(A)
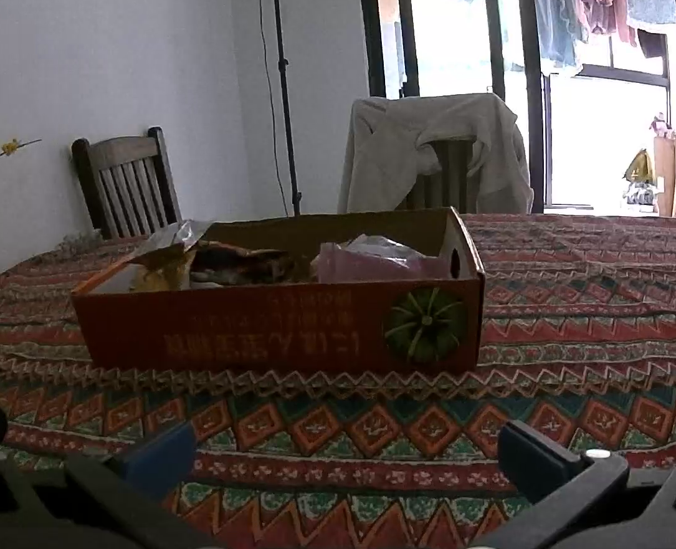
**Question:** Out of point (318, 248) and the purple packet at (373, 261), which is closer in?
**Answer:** The purple packet at (373, 261), I think.

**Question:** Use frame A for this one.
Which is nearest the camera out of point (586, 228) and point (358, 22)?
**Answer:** Point (586, 228) is closer to the camera.

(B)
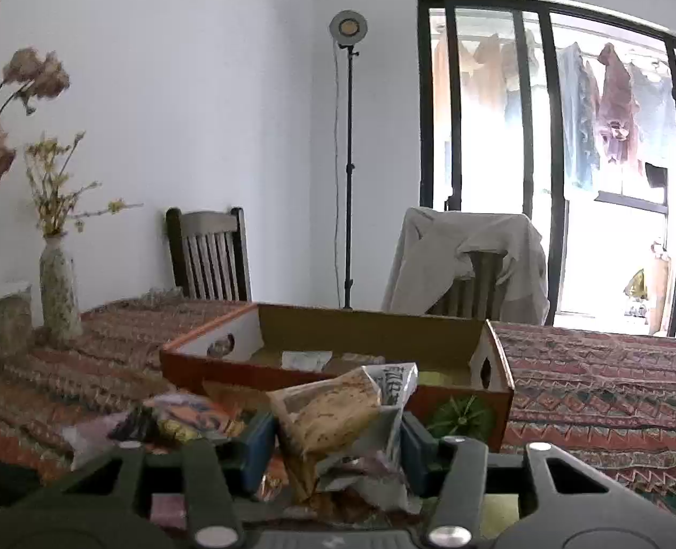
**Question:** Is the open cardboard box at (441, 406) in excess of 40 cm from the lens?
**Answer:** Nope.

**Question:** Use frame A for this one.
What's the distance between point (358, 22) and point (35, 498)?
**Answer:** About 215.8 cm.

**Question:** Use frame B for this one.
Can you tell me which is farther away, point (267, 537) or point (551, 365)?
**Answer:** It would be point (551, 365).

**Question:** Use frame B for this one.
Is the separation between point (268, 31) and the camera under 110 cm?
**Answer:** Nope.

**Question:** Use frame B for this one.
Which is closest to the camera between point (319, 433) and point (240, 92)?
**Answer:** Looks like point (319, 433).

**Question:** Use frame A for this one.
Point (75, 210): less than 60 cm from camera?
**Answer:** Nope.

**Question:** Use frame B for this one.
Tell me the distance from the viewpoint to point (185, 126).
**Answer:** 108.7 cm, roughly.

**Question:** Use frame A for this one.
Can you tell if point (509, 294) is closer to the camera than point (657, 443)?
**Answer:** Nope.

